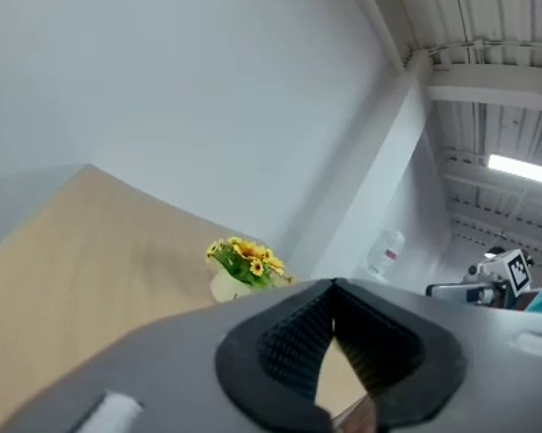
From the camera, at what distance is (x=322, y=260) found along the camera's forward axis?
4.467 ft

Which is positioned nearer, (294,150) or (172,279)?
(172,279)

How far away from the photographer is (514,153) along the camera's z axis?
1323 mm

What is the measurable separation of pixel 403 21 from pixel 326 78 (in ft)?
3.46

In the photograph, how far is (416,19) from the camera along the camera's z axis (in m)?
0.97

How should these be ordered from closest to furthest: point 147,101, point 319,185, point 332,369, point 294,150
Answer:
point 332,369, point 147,101, point 294,150, point 319,185

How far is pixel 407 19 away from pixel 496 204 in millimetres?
3793

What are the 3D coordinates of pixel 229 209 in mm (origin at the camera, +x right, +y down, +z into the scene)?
(-230, -39, 1170)

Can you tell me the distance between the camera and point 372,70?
1.24m

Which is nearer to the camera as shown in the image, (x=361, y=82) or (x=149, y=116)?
(x=149, y=116)

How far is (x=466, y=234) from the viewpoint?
3.68 m

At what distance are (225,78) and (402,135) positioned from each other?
1.37m

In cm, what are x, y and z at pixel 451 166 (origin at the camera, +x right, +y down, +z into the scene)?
(279.0, -70.7, 236.3)

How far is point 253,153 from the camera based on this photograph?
3.636 ft

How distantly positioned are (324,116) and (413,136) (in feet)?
3.01

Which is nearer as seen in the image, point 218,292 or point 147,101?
point 218,292

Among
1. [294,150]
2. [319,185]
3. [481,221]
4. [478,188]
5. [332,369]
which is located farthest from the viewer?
[481,221]

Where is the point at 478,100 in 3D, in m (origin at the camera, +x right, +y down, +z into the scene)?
(1.670, -0.928, 0.963)

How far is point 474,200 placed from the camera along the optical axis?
9.454 feet

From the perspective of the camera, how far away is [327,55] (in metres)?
1.04

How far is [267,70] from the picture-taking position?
3.080 ft

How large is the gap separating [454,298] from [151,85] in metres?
1.16

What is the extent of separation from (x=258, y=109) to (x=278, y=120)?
139 mm
